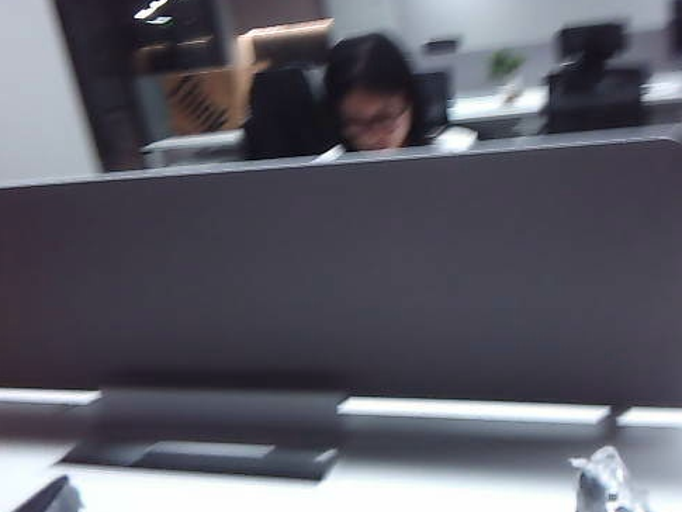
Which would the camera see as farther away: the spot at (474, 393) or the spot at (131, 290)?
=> The spot at (131, 290)
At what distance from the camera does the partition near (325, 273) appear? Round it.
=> 31 inches
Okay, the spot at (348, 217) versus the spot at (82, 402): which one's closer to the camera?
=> The spot at (348, 217)
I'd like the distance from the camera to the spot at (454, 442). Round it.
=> 30 inches
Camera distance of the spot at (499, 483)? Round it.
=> 27 inches
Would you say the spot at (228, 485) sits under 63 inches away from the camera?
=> Yes
